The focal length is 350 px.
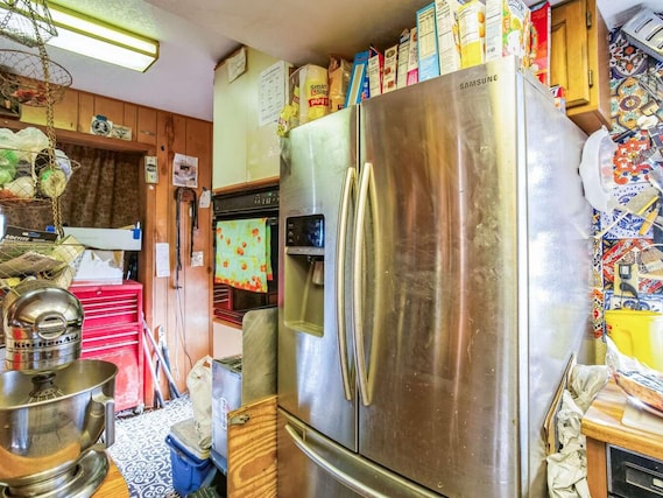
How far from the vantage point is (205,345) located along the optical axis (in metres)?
3.52

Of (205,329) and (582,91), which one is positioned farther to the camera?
(205,329)

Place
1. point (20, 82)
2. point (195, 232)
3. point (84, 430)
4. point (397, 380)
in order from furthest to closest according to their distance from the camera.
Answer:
point (195, 232), point (20, 82), point (397, 380), point (84, 430)

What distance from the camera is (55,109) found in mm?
2650

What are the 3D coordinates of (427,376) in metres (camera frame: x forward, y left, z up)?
(0.96, -0.26, -0.34)

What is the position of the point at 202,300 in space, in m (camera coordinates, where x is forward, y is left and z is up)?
(3.47, 1.28, -0.51)

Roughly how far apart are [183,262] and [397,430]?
2.83 m

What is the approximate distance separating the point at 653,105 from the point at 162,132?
3340 mm

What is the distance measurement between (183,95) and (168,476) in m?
2.73

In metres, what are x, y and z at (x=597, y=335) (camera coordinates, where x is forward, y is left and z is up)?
(1.45, -1.08, -0.35)

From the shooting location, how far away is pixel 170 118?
3.22m

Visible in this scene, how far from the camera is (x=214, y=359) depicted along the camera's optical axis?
1.89 m

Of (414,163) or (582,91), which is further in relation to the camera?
(582,91)

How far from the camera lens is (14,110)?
243 cm

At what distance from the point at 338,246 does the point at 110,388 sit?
2.38 feet

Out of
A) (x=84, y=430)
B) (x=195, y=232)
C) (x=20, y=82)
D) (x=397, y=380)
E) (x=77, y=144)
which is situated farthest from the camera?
(x=195, y=232)

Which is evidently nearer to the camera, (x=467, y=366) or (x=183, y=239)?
(x=467, y=366)

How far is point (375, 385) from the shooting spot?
3.51 ft

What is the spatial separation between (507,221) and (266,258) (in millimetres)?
1117

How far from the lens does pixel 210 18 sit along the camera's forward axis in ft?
4.31

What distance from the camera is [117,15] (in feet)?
5.73

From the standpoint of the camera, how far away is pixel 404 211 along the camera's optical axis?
1.01 metres

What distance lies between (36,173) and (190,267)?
2.39 meters
